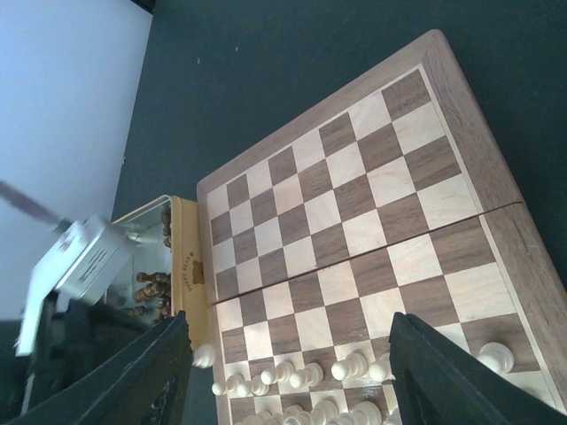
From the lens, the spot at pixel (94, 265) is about 0.189 metres away.
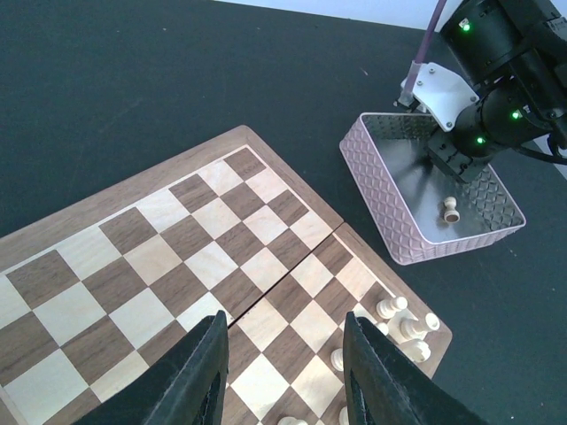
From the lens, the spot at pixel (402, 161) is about 0.449 metres away.
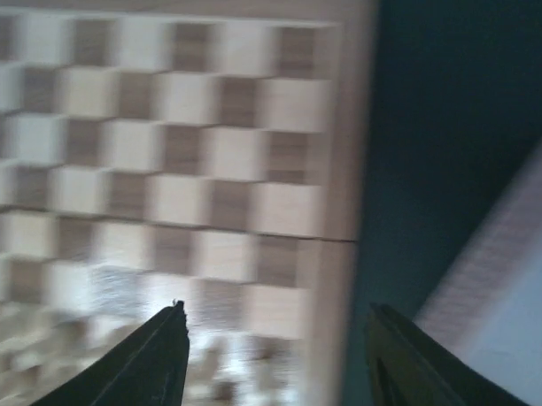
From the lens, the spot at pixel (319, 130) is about 0.193 metres away.
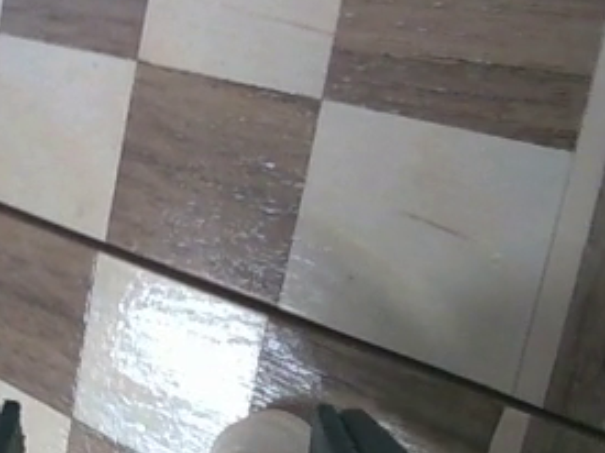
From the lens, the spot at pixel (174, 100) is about 0.123 metres away.
